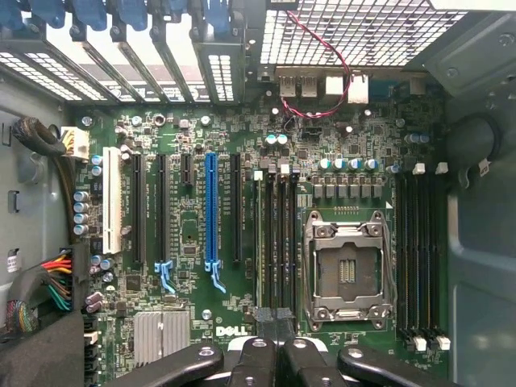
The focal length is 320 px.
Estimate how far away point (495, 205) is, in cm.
23.4
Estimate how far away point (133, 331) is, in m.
0.267
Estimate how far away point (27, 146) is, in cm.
20.9
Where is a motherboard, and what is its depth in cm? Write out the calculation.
Pixel: (230, 215)
Edge pixels: (87, 239), (444, 233)
Apparent size = √((444 − 87)² + (239 − 233)²) = 357 px
True size ≈ 31.0 cm
Distance from the camera = focal length × true size ÷ apparent size = 320 × 31.0 ÷ 357 = 27.8 cm
